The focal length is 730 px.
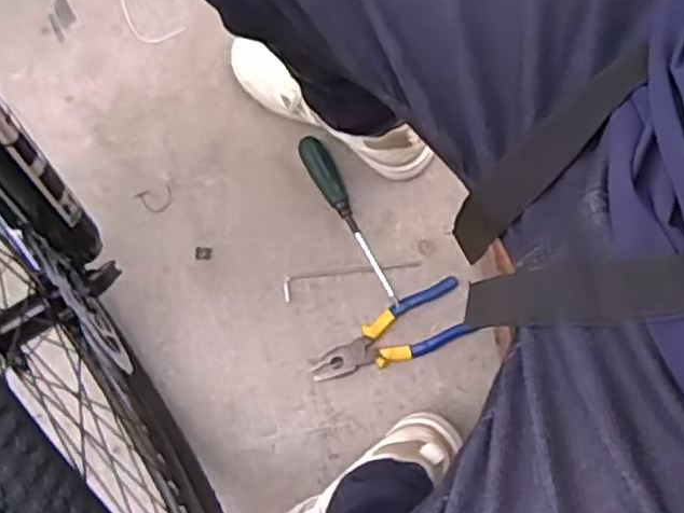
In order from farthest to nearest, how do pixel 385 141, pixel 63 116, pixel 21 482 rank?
pixel 63 116 → pixel 385 141 → pixel 21 482

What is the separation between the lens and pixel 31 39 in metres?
0.944

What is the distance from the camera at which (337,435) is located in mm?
817

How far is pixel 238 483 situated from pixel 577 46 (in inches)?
23.49

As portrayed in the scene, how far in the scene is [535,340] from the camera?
1.343 ft

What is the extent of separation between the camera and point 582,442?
373mm

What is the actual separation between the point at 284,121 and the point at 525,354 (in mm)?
562

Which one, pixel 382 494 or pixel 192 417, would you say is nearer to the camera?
pixel 382 494

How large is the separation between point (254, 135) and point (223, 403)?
32.7 centimetres

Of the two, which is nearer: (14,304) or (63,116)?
(14,304)

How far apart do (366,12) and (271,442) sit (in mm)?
538

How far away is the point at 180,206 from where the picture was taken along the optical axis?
0.888 meters

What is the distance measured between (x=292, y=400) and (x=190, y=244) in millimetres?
225

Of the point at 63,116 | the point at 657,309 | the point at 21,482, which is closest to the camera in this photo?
the point at 21,482

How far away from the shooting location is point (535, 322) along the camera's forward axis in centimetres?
41.4

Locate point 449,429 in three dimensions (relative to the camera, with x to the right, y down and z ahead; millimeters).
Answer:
(114, 184, 765)

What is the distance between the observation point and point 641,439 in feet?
1.191

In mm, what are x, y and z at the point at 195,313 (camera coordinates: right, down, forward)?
(-173, 67, 858)

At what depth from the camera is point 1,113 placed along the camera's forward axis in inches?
17.31

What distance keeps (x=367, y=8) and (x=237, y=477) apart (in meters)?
0.571

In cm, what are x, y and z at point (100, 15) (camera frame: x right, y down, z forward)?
(-31.1, -31.1, 94.8)

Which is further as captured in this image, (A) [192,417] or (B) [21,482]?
(A) [192,417]

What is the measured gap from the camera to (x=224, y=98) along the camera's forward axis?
0.919 m
